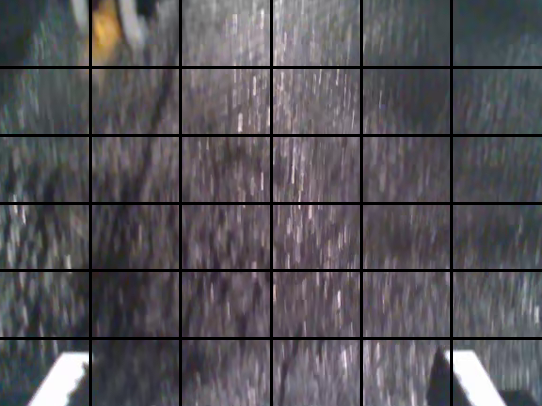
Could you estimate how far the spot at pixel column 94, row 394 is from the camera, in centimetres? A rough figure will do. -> about 12 centimetres
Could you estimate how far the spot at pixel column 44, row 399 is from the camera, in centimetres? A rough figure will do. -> about 11 centimetres
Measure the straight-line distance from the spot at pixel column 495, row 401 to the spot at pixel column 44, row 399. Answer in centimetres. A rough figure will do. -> about 8 centimetres
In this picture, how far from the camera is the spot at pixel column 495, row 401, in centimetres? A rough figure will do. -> about 10 centimetres
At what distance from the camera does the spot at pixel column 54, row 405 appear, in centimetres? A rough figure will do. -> about 11 centimetres
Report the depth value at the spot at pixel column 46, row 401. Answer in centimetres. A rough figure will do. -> about 11 centimetres
